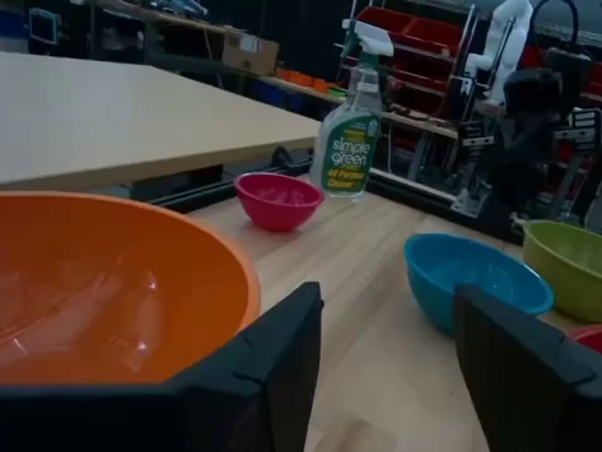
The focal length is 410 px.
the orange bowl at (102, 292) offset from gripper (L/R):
7.5 in to the left
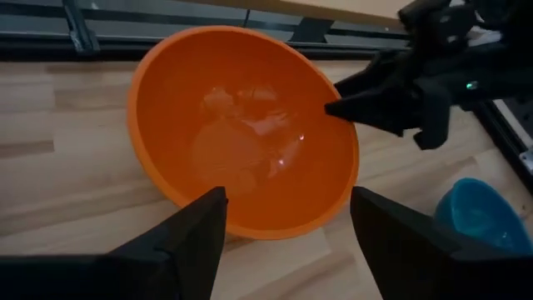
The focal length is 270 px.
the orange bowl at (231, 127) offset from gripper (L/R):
2.1 in to the left
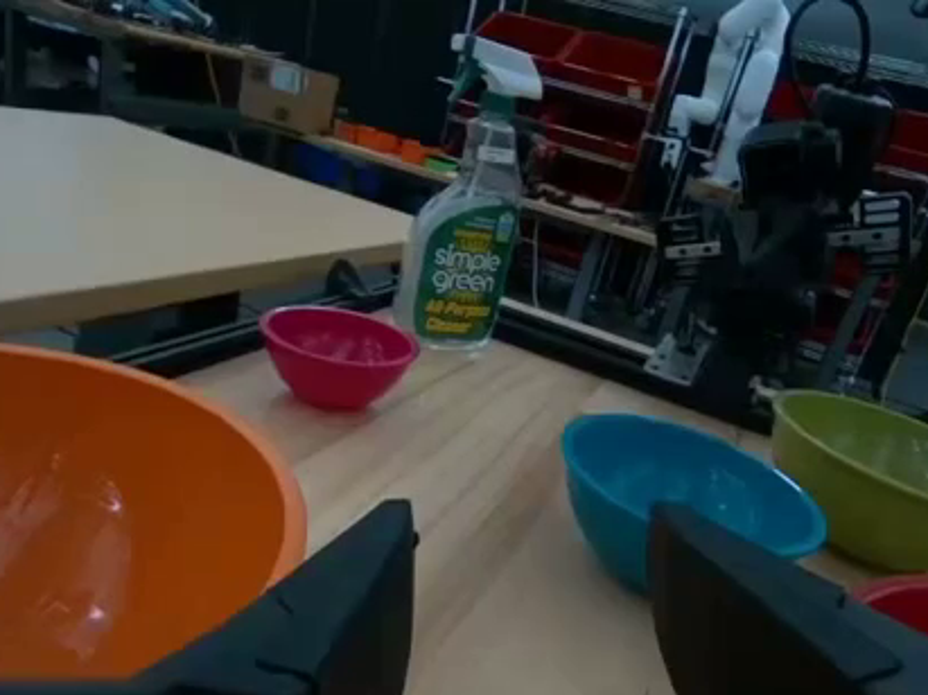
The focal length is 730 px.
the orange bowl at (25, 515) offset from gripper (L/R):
7.4 in to the left
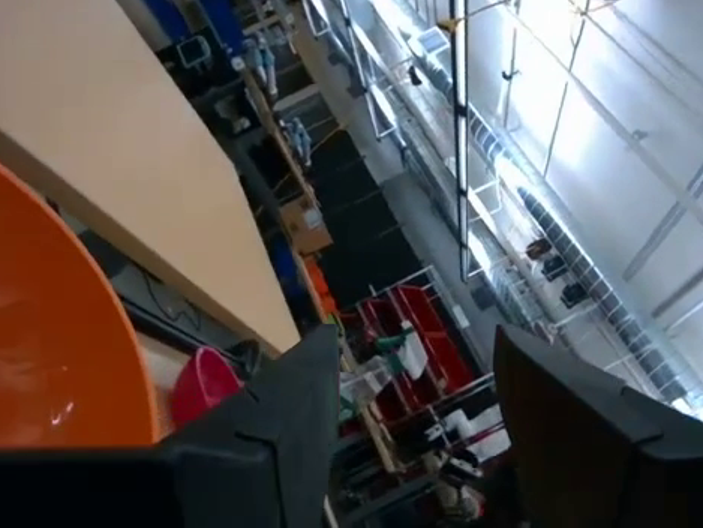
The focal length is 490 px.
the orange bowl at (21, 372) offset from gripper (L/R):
8.0 in to the left
